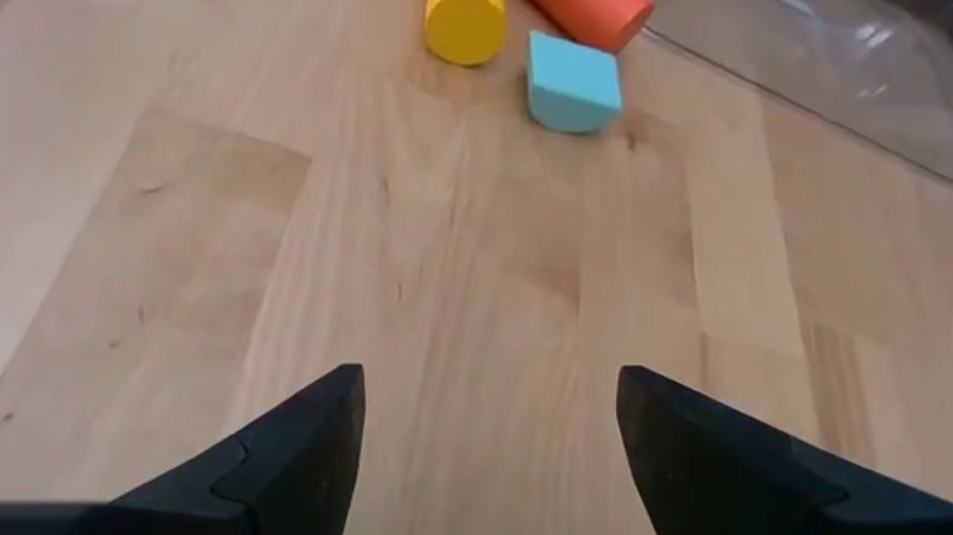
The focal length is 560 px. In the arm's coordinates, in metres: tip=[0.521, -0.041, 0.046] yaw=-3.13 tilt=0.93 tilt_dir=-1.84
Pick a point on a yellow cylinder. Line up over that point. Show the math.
Yellow cylinder: pixel (466, 16)
Going straight down, the gripper lands at: (422, 453)
Error right in the picture ≈ 0.004 m
Error up in the picture ≈ 0.143 m
Picture right, in the arm's axes = (cos(yaw), sin(yaw)) = (cos(-3.13), sin(-3.13)) = (-1.000, -0.012)
Picture up, in the arm's axes = (-sin(yaw), cos(yaw)) = (0.012, -1.000)
Move = error right · picture right + error up · picture up = 0.004 · (-1.000, -0.012) + 0.143 · (0.012, -1.000) = (-0.002, -0.143) m
Goal = tip + move = (0.521, -0.041) + (-0.002, -0.143) = (0.519, -0.184) m
Length of the move = √((-0.002)² + (-0.143)²) = 0.143 m
Lined up to begin with (within 0.02 m)? 0.143 ≥ 0.02, so no
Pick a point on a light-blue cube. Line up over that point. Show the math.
Light-blue cube: pixel (575, 96)
Going straight down, the gripper lands at: (422, 453)
Error right in the picture ≈ 0.046 m
Error up in the picture ≈ 0.123 m
Picture right, in the arm's axes = (cos(yaw), sin(yaw)) = (cos(-3.13), sin(-3.13)) = (-1.000, -0.012)
Picture up, in the arm's axes = (-sin(yaw), cos(yaw)) = (0.012, -1.000)
Move = error right · picture right + error up · picture up = 0.046 · (-1.000, -0.012) + 0.123 · (0.012, -1.000) = (-0.045, -0.124) m
Goal = tip + move = (0.521, -0.041) + (-0.045, -0.124) = (0.476, -0.165) m
Length of the move = √((-0.045)² + (-0.124)²) = 0.132 m
Lined up to begin with (within 0.02 m)? 0.132 ≥ 0.02, so no
